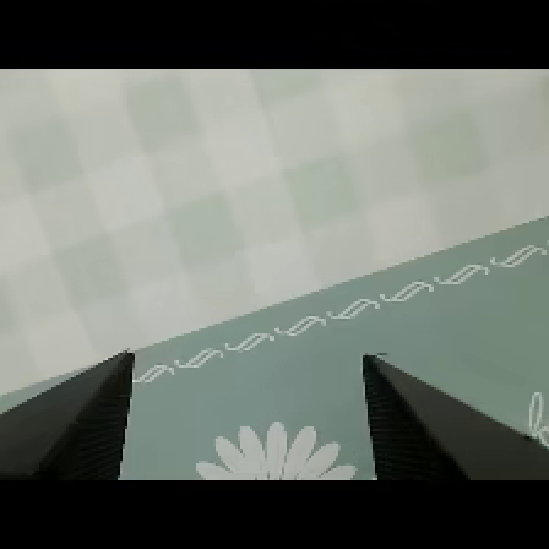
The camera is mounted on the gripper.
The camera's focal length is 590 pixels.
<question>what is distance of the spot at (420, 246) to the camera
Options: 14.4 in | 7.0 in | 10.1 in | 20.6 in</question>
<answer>14.4 in</answer>
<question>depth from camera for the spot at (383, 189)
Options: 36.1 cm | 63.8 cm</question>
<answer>36.1 cm</answer>
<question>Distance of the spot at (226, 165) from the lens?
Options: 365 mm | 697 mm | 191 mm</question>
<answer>365 mm</answer>
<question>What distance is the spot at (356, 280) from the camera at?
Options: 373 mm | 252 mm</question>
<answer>373 mm</answer>
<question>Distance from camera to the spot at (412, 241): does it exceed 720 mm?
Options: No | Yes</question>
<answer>No</answer>
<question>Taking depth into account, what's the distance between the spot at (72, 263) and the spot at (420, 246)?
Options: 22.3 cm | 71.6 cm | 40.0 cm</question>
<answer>22.3 cm</answer>
